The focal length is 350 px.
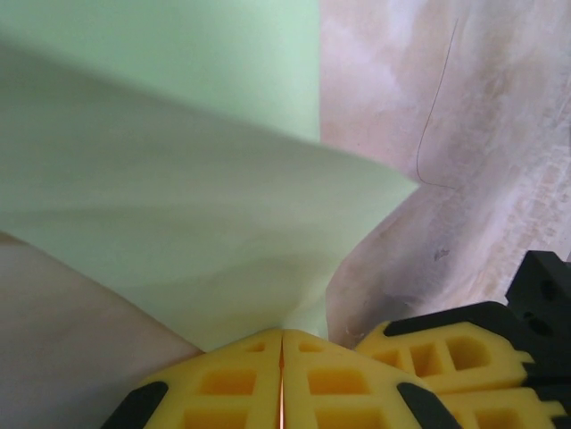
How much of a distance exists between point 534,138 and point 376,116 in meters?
0.146

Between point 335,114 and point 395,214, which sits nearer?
point 335,114

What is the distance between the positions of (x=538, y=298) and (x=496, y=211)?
0.299 feet

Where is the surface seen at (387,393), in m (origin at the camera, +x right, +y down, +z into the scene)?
(0.019, 0.031, 0.061)

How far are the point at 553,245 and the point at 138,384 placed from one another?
418 millimetres

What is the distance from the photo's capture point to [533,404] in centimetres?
7.4

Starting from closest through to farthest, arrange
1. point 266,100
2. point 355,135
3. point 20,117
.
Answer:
point 20,117 → point 266,100 → point 355,135

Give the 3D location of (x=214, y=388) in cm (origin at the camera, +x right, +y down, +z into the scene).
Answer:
(-1.3, 3.5, 7.1)

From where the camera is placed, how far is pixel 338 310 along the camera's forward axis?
4.36 inches

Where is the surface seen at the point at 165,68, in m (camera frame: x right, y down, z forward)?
(-0.016, -0.021, 0.050)

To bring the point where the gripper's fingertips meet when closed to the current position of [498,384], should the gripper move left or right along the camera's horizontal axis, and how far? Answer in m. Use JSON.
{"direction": "right", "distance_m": 0.049}

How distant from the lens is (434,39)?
92mm

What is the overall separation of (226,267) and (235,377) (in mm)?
23

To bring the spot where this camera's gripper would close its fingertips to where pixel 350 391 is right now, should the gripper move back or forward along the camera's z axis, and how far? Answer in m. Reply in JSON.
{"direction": "back", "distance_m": 0.021}

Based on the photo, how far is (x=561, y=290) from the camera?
0.095 m

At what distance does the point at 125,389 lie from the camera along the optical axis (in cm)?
6.7

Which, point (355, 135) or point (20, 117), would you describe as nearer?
point (20, 117)

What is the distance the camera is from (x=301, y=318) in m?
0.095

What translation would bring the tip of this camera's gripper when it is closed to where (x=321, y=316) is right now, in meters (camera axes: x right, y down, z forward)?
(0.012, -0.005, 0.010)

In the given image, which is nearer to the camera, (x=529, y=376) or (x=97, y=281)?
(x=97, y=281)

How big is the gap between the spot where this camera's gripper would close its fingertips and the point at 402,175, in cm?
6.0

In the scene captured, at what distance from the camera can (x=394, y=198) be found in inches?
4.13

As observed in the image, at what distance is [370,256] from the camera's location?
112 millimetres

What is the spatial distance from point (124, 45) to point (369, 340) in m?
0.092

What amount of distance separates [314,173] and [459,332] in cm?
5.7

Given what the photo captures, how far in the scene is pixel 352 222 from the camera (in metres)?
0.095

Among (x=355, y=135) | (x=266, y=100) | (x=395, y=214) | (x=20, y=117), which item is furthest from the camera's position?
(x=395, y=214)
